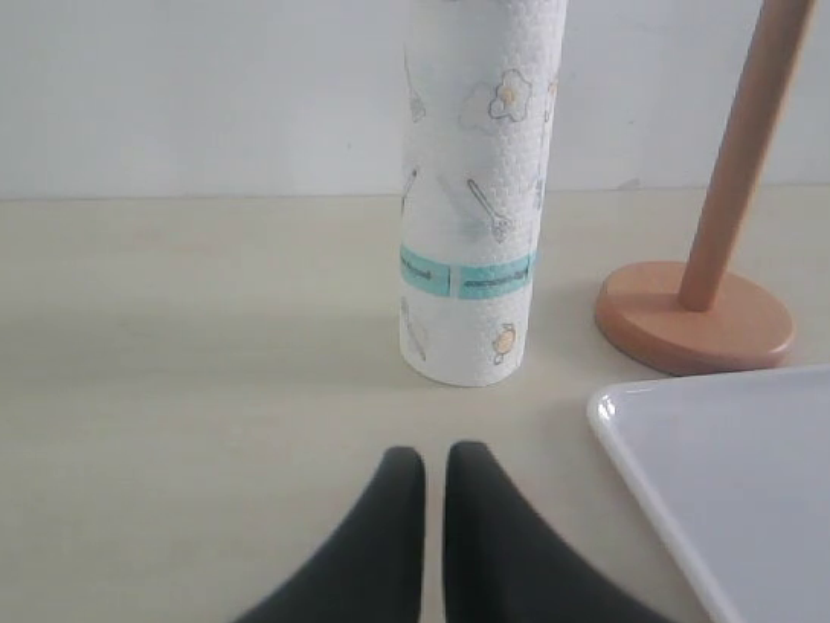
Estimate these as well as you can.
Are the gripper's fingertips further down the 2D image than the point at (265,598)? No.
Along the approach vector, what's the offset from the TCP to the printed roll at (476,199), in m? I'd say 0.283 m.
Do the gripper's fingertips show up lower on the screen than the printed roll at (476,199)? Yes.
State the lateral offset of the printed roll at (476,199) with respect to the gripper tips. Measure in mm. Estimate: 20 mm right.
